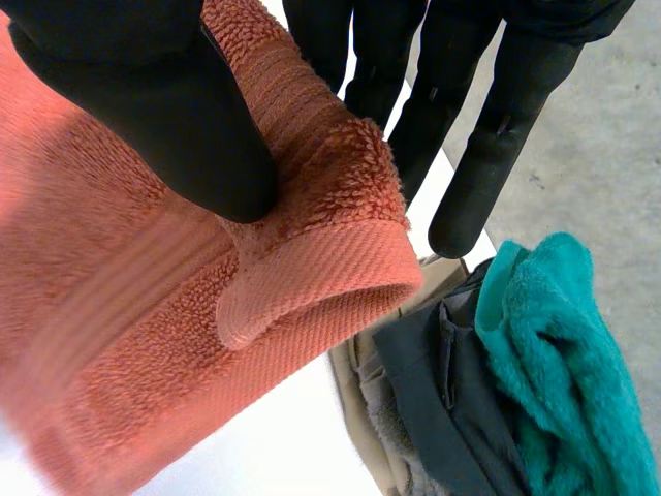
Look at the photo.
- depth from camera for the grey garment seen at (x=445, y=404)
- Somewhere near 26.3 centimeters.
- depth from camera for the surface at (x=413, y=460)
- Somewhere near 31.6 centimeters.
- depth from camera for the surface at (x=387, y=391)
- Somewhere near 30.6 centimeters.
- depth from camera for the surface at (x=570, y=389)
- Somewhere near 21.8 centimeters.
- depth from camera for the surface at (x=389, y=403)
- Somewhere near 30.6 centimeters.
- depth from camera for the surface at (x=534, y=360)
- Somewhere near 22.2 centimeters.
